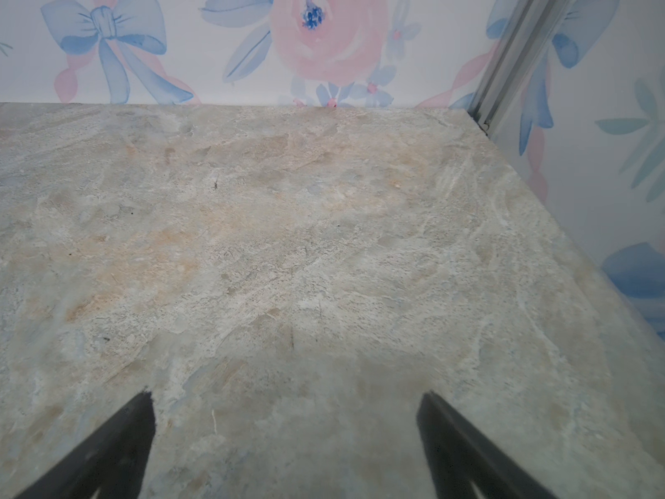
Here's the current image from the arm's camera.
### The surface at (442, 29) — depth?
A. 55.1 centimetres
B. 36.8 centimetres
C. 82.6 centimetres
B

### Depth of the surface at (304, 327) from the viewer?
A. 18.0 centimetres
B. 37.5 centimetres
A

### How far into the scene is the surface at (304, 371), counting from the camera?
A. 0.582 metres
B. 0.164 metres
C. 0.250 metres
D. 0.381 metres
B

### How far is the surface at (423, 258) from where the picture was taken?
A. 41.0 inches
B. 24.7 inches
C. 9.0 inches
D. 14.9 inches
C

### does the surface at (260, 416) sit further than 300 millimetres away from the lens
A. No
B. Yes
A

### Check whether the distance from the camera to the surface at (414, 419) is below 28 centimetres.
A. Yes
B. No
A

